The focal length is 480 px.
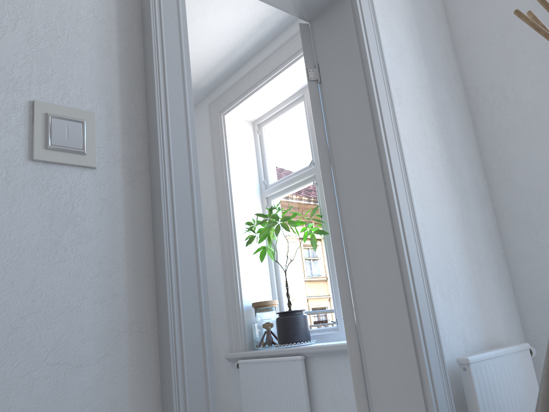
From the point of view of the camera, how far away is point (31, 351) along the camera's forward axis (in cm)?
84

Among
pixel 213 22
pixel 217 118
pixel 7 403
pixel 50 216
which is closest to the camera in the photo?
pixel 7 403

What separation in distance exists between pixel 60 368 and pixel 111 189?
0.36 metres

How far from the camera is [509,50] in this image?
84.6 inches

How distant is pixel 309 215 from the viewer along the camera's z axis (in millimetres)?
3595

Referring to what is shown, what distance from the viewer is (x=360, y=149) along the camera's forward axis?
1708 mm

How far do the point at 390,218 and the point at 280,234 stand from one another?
2.29m

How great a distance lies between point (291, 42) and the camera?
3.32m

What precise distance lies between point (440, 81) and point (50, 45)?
1.70 m

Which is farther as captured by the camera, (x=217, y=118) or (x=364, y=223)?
(x=217, y=118)

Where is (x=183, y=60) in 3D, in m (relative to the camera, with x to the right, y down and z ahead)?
(-0.22, -0.37, 1.17)

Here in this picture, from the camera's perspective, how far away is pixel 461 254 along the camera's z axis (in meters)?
1.86

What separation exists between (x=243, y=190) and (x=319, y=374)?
1.61m

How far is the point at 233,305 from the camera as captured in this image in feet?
11.9

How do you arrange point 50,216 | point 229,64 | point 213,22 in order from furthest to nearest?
point 229,64, point 213,22, point 50,216

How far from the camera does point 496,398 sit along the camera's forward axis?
5.13ft

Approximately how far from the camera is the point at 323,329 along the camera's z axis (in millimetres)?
3359

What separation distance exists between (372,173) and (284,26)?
209 centimetres

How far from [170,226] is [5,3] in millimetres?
565

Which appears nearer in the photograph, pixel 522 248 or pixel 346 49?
pixel 346 49

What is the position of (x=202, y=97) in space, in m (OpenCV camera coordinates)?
(-0.63, -0.99, 4.21)

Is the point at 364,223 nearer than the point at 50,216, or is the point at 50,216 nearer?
the point at 50,216

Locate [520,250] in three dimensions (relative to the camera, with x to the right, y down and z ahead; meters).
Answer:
(1.06, 0.17, 2.05)
